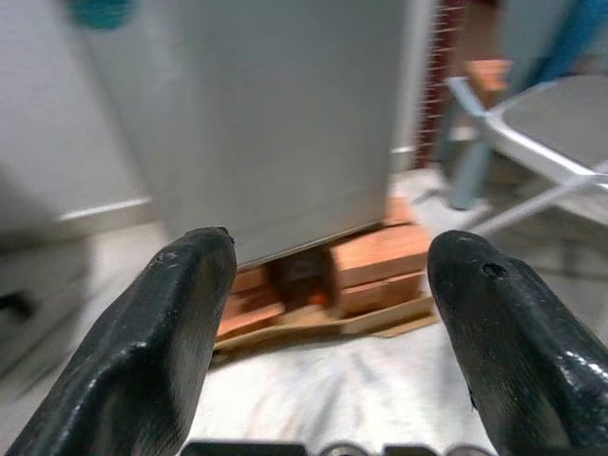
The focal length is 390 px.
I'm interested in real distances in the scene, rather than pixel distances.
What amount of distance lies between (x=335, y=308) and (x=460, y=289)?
0.833m

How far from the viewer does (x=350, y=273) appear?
2.627 feet

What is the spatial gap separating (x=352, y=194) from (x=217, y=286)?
71.1cm

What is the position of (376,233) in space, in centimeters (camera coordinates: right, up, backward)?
(15.4, -1.1, -85.4)

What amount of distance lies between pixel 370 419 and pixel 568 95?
80.3 cm

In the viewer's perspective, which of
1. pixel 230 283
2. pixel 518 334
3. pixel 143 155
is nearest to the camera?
pixel 518 334

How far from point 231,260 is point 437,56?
3.593ft

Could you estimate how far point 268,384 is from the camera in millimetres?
807

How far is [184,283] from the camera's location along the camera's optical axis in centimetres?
6.9

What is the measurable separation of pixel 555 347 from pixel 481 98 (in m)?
1.102

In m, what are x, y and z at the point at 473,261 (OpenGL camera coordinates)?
(0.035, -0.007, -0.081)

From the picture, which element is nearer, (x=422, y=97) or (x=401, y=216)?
(x=401, y=216)

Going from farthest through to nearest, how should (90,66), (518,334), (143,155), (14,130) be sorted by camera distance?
(14,130)
(143,155)
(90,66)
(518,334)

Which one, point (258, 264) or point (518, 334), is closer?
point (518, 334)

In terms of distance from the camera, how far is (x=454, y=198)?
113.2 cm

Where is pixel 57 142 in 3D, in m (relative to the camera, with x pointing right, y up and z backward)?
(-0.621, 0.213, -0.955)

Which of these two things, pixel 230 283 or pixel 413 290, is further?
pixel 413 290

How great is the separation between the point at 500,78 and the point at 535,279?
3.385 feet

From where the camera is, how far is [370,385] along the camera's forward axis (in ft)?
2.619

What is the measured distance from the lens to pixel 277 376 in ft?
2.684

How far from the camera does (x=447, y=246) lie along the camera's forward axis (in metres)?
0.094

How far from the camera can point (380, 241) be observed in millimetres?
838

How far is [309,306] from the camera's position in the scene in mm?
928
